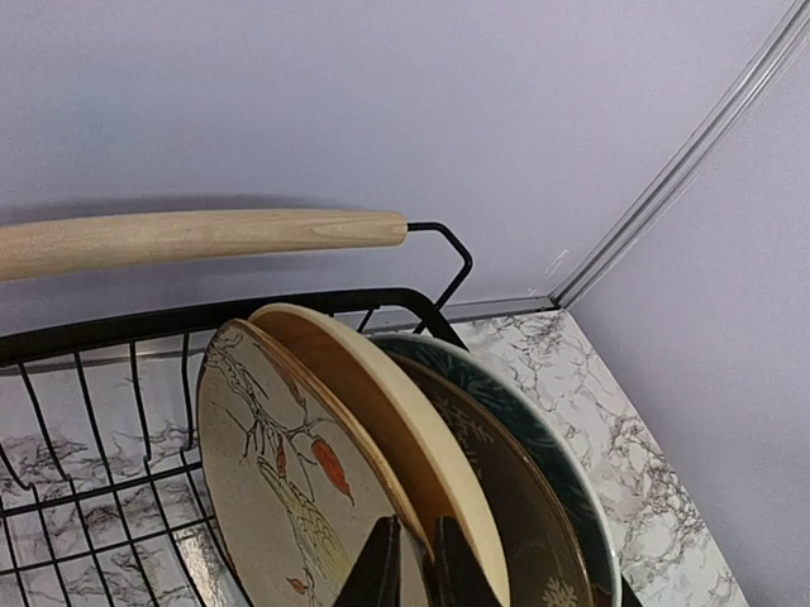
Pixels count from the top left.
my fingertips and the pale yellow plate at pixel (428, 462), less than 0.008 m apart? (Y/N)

N

